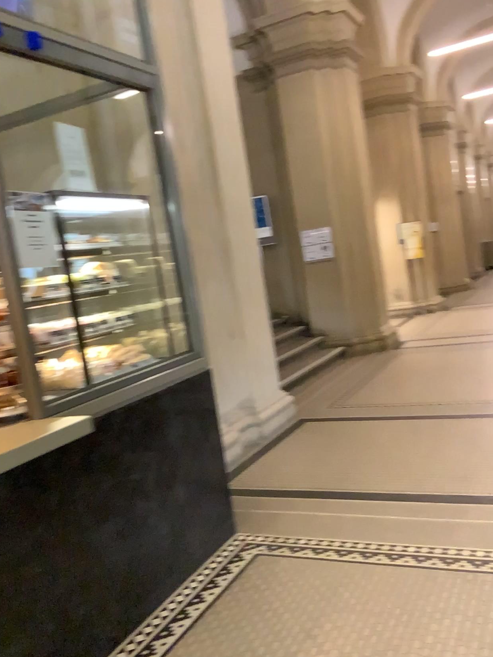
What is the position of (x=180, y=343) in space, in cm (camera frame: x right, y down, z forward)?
(-39, 9, 372)

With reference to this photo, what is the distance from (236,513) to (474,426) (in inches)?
76.8

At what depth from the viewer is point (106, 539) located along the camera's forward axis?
2.62 meters

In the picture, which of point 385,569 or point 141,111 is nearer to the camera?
point 385,569

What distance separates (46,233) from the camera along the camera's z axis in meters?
2.58

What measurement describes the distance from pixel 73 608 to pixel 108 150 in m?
2.82

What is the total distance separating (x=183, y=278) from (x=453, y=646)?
2.13 metres

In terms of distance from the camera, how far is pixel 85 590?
8.16 feet

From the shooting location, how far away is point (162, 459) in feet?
9.89

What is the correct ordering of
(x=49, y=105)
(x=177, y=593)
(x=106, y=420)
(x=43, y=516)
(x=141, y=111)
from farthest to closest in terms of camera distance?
1. (x=141, y=111)
2. (x=49, y=105)
3. (x=177, y=593)
4. (x=106, y=420)
5. (x=43, y=516)

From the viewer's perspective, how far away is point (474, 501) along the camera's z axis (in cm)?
340

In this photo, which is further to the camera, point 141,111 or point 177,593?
point 141,111

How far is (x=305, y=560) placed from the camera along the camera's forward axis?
3043 mm

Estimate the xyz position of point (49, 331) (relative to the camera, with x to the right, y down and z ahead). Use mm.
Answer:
(-882, 14, 2858)

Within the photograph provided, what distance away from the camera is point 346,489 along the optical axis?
3841 millimetres

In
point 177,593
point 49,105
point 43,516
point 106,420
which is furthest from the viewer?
point 49,105

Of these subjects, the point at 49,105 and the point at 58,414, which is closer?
the point at 58,414

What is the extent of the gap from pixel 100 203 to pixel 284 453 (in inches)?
97.7

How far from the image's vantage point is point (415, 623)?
7.94 ft

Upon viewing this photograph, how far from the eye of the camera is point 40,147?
4.02m

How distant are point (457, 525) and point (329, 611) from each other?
927 mm

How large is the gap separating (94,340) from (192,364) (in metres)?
0.52

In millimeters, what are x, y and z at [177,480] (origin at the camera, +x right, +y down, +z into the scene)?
(-337, 742, 3121)
